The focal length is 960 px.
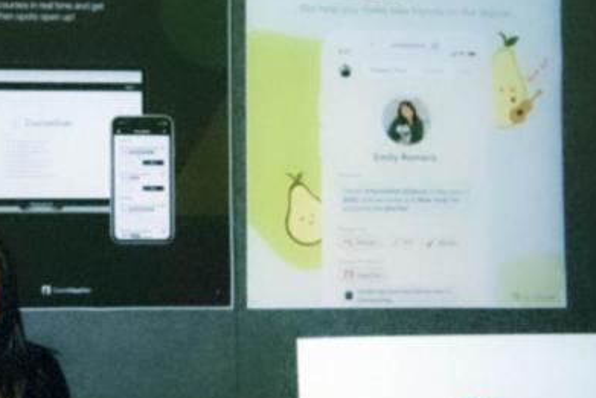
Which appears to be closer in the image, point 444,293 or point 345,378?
point 345,378

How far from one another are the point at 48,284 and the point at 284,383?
1.77 ft

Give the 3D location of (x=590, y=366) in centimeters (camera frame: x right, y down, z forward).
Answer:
(52, 30, 181)

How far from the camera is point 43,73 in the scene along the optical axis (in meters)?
1.96

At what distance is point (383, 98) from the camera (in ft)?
6.90

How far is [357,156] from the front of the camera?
209cm

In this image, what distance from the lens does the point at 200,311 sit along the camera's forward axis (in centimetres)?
202

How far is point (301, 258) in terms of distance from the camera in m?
2.06

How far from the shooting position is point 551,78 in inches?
85.8

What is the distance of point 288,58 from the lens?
81.2 inches

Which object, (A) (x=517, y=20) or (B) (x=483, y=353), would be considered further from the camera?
(A) (x=517, y=20)

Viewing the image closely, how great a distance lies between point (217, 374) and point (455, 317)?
526mm

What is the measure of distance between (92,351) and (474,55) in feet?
3.40

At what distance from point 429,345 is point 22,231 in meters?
0.84

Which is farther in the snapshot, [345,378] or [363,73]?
[363,73]

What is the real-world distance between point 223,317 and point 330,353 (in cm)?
35

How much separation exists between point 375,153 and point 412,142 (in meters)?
0.08

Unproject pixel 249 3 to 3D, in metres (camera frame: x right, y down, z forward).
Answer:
(-0.10, -0.41, 2.04)

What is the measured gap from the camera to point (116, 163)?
1.99 m

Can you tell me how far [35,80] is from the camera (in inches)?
77.0

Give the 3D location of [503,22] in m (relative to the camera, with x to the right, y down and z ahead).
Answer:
(0.44, -0.39, 2.16)
